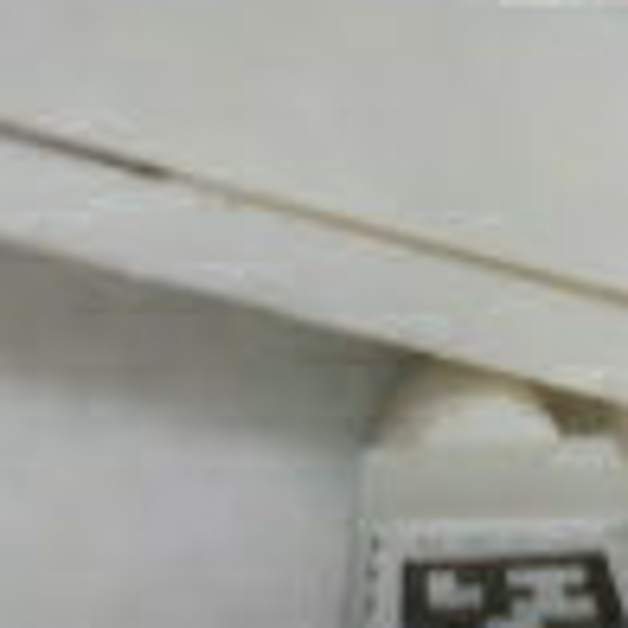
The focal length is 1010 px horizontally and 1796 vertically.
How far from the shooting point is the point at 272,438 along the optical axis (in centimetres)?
15.5

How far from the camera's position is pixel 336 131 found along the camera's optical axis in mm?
125

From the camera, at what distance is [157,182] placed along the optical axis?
12.7 centimetres

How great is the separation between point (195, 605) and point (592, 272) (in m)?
0.068

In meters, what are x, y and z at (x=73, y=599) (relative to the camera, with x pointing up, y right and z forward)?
(-0.024, -0.036, 0.158)

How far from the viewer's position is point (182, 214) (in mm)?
127

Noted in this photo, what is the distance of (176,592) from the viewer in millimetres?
157

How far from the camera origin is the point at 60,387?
15.6 centimetres

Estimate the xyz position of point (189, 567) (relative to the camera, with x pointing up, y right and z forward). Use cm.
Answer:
(-2.2, -1.9, 15.7)

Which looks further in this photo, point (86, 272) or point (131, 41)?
point (86, 272)

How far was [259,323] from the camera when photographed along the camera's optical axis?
0.505ft

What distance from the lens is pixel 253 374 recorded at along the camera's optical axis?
15.4 cm

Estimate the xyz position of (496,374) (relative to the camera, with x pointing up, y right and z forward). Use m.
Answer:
(-0.005, 0.024, 0.132)

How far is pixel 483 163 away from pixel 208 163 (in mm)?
34

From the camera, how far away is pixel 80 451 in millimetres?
156

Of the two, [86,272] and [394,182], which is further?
[86,272]

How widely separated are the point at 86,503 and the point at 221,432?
2.1 cm

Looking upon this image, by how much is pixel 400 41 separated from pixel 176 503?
0.057 metres

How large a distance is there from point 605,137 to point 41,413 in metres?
0.085

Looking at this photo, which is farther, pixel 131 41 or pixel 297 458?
pixel 297 458

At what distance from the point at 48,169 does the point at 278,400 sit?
0.041 meters
